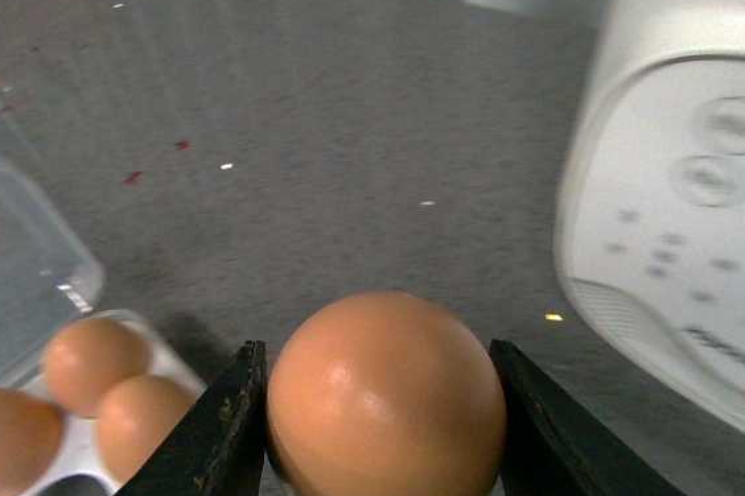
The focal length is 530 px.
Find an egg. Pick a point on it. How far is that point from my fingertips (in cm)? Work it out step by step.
Where the fingertips would meet: pixel (364, 359), depth ≈ 10.0 cm
Egg: pixel (389, 416), depth ≈ 7.5 cm
Forward = object depth - fingertip depth = 7.5 - 10.0 = -2.5 cm
Right of the fingertips ≈ 0.2 cm
Down from the fingertips ≈ 0.3 cm
Total distance = √(forward² + right² + down²) = √((-2.5)² + 0.2² + 0.3²) = 2.5 cm
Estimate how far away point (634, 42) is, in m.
0.139
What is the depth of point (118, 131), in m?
0.447
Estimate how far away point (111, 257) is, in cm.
33.9
